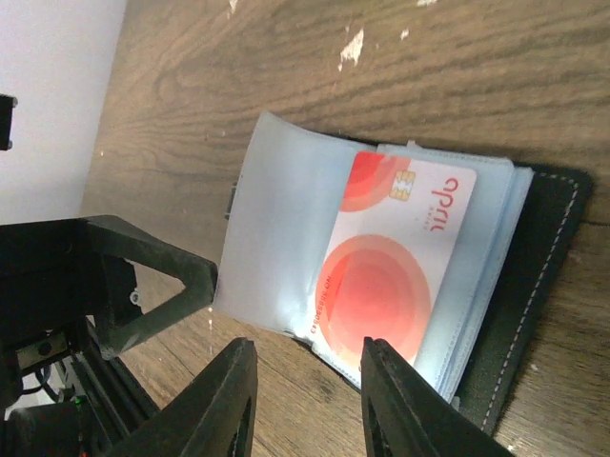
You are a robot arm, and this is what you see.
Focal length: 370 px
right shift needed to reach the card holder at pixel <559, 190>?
Yes.
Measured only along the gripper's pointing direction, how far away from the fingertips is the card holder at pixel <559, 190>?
Approx. 37 millimetres.
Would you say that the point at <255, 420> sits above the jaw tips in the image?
No.
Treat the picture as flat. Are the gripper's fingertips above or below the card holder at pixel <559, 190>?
Below.
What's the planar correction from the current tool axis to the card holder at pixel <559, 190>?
Right by 77 millimetres, up by 34 millimetres.
